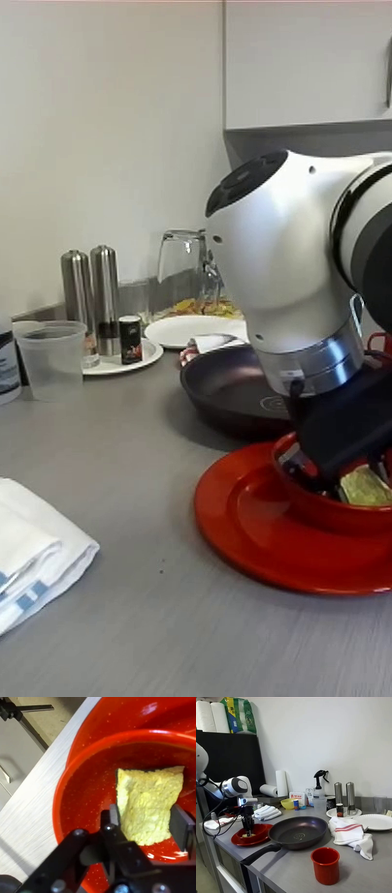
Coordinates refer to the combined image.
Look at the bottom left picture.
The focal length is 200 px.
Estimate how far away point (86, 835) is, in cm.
11.8
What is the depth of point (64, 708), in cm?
122.5
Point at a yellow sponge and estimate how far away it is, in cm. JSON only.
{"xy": [152, 789], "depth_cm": 15.5}
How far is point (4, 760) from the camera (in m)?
1.07
